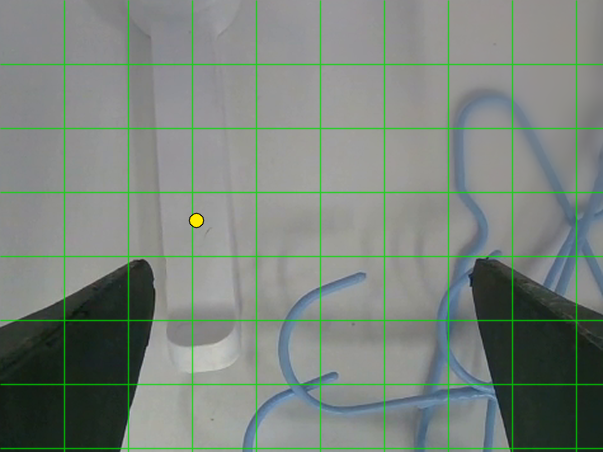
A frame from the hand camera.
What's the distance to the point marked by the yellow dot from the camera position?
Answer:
9.4 inches
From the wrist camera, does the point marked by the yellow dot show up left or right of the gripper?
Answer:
left
